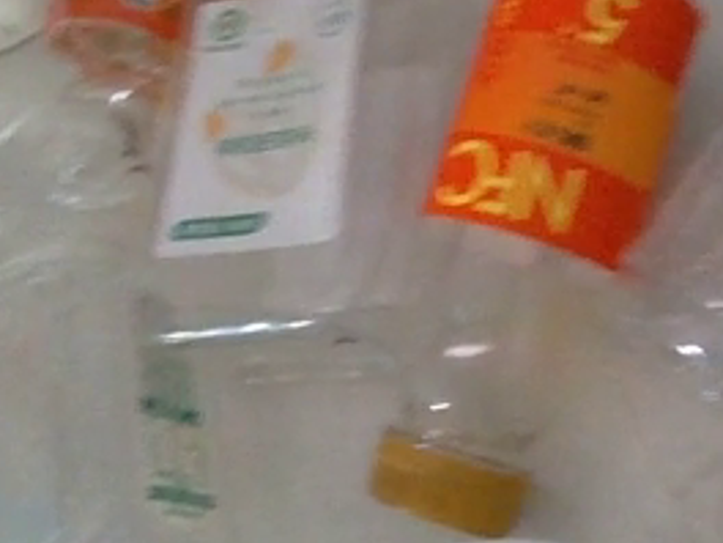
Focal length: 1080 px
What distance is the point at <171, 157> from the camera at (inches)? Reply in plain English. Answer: That's 13.1 in.
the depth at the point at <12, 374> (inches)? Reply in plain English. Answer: Maybe 14.4 in.
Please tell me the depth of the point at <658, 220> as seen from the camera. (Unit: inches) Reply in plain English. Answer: It's about 10.0 in away.
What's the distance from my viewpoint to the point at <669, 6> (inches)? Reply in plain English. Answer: The depth is 10.4 in.
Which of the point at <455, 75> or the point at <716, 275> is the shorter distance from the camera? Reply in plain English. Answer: I'd say the point at <716, 275>.
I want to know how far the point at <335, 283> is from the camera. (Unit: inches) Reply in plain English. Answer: Around 11.4 in.
